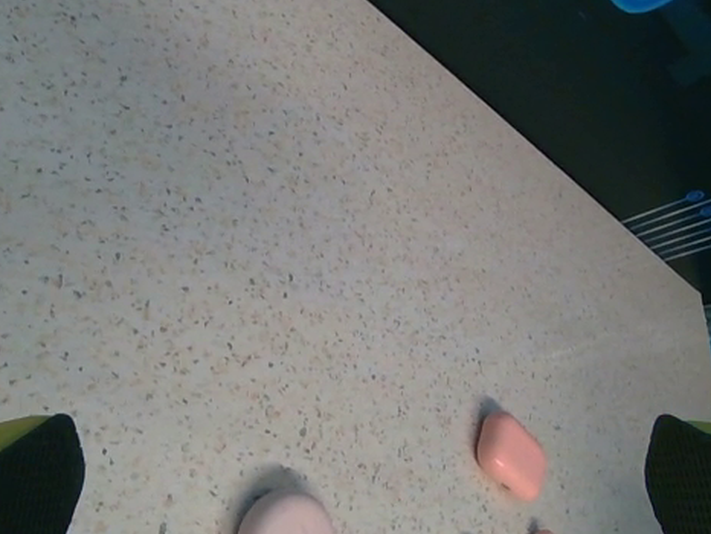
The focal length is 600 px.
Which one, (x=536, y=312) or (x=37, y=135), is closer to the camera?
(x=37, y=135)

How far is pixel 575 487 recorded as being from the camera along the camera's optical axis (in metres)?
0.478

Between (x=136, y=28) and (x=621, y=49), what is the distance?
398 millimetres

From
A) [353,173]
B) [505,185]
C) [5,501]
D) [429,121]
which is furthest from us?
[505,185]

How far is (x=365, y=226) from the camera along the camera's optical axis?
1.298ft

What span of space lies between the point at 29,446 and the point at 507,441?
1.182 feet

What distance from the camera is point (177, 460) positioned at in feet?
0.878

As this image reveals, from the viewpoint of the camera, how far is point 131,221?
283mm

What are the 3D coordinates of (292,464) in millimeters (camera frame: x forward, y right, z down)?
(307, -32, 100)

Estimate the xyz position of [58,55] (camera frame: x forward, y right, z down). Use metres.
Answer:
(0.281, -0.144, -0.102)

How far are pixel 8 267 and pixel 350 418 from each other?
0.191m

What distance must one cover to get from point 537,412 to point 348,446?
0.200m

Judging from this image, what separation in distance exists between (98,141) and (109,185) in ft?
0.076

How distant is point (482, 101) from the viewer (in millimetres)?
562

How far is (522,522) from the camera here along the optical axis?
1.374 feet

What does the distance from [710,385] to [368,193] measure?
590 mm

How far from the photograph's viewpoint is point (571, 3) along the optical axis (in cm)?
46.6

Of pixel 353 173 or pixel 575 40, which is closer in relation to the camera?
pixel 353 173

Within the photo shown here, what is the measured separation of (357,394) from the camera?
35.0 cm

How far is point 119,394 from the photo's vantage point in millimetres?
258

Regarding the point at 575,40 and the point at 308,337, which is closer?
the point at 308,337

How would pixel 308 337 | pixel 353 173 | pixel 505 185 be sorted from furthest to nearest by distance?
pixel 505 185, pixel 353 173, pixel 308 337

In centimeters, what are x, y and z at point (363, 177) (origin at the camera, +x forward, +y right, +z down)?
(40.9, 0.6, -6.2)
